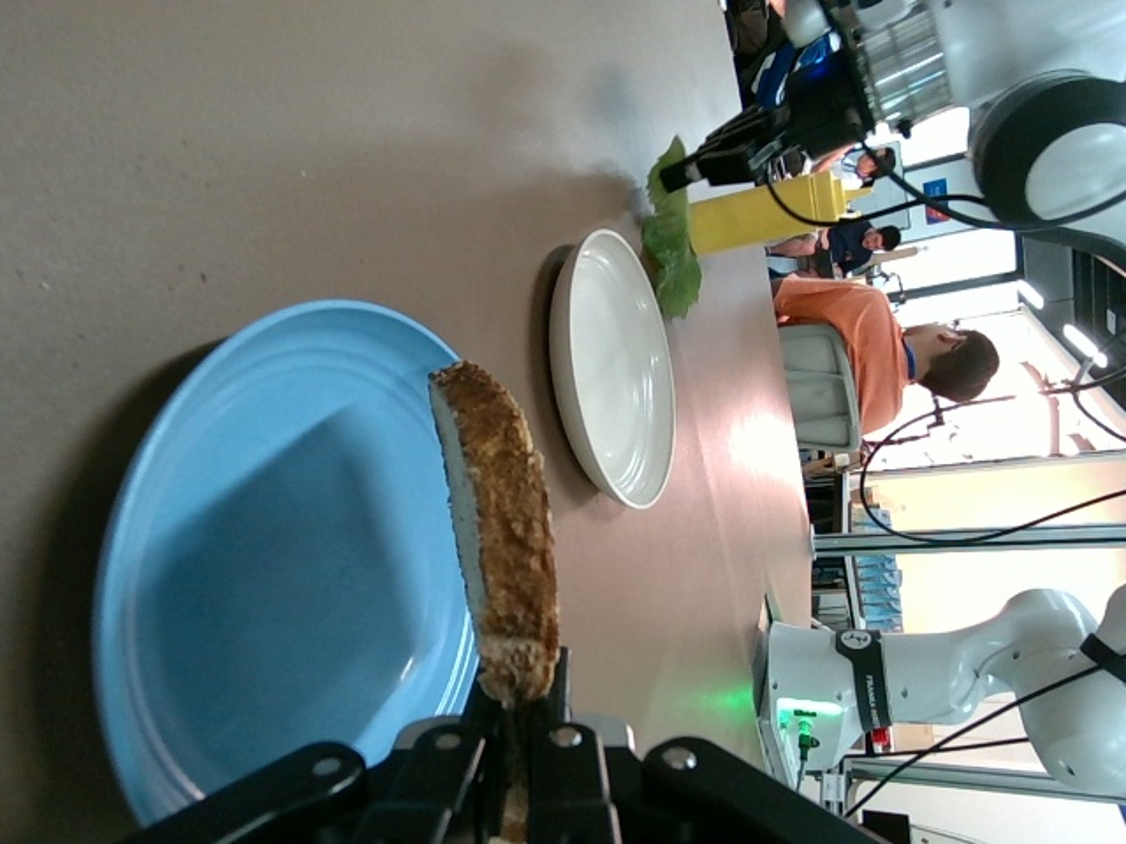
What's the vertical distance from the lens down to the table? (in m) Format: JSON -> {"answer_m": 0.192}
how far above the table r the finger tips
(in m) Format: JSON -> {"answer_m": 0.106}
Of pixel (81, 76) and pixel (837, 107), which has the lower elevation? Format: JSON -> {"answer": "pixel (81, 76)"}
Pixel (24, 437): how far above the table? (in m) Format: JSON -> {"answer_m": 0.000}
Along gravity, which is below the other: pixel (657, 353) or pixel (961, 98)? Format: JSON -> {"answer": "pixel (657, 353)"}
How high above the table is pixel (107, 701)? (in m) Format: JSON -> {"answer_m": 0.018}
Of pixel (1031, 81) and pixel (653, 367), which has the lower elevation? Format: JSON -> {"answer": "pixel (653, 367)"}
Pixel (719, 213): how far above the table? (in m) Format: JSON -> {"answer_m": 0.072}
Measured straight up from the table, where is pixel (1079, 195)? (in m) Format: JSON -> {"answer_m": 0.320}
